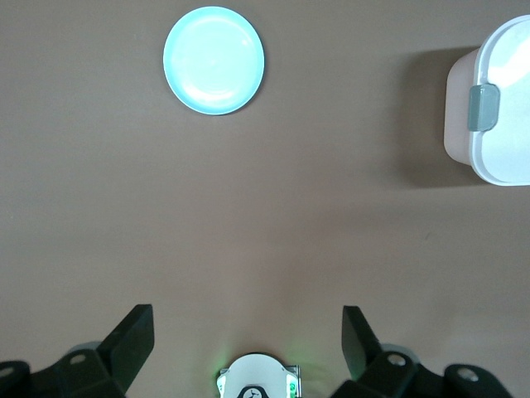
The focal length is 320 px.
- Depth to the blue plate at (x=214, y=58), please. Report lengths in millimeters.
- Approx. 591mm.
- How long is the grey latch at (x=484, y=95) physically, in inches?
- Approx. 2.6in.
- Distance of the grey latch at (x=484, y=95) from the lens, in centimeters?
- Approx. 45.8cm.
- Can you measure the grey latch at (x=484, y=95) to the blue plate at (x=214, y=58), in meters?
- Approx. 0.447m.
